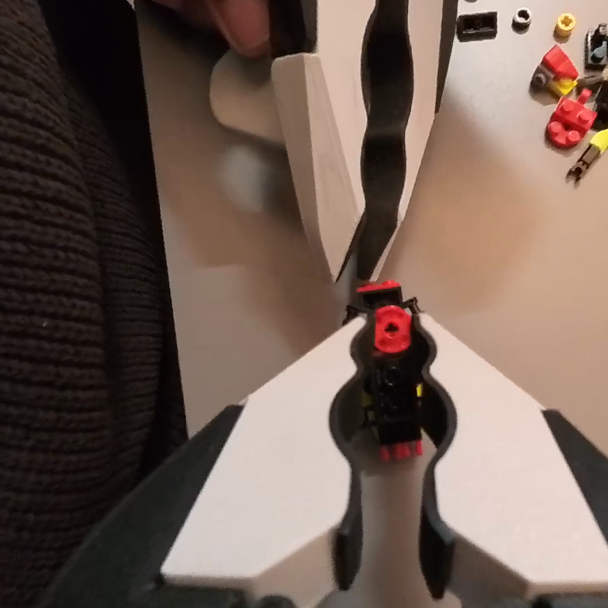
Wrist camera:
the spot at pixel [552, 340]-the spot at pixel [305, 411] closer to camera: The spot at pixel [305, 411].
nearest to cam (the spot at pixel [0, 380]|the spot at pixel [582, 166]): The spot at pixel [0, 380].
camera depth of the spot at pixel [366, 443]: 0.172m.
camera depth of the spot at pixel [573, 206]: 0.178m.
